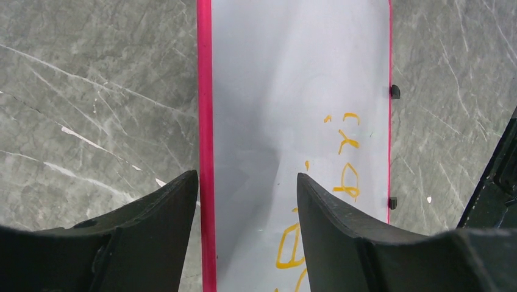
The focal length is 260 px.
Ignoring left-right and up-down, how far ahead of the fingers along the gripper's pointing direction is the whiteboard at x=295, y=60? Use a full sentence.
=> Along the gripper's pointing direction, the whiteboard lies ahead of the fingertips by 86 millimeters.
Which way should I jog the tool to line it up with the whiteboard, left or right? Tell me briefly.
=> The whiteboard is positioned to the gripper's right.
